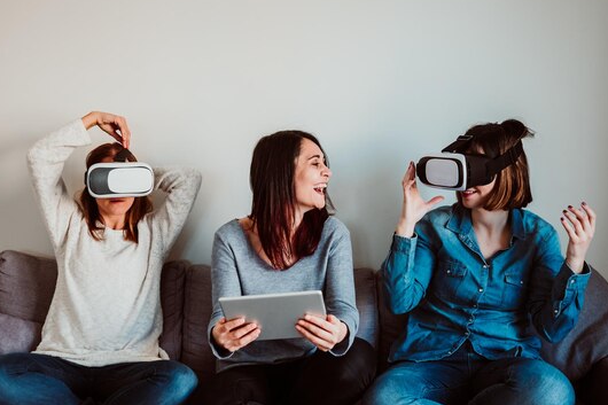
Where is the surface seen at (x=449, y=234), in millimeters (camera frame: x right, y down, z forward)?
(413, 91, 1988)

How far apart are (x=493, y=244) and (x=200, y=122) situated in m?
1.06

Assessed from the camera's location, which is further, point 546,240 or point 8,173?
point 8,173

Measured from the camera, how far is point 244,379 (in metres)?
1.88

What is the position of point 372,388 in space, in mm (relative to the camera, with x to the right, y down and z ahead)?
(180, 490, 1838)

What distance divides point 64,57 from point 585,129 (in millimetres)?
1764

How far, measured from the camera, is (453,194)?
233 cm

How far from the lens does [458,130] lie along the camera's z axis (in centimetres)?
229

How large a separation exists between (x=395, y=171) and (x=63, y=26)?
125 cm

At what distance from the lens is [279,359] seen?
1.96 m

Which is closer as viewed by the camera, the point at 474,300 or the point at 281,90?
the point at 474,300

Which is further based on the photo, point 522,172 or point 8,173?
point 8,173

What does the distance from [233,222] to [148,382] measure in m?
0.51

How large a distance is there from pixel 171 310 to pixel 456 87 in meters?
1.17

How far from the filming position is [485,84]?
2.26 meters

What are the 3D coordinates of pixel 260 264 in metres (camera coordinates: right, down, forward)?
(-0.12, 0.18, 2.00)

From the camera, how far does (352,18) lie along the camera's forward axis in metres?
2.27

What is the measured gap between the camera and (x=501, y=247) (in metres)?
1.97

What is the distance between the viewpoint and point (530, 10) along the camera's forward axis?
7.25ft

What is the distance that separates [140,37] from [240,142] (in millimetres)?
497

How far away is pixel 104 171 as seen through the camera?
196cm
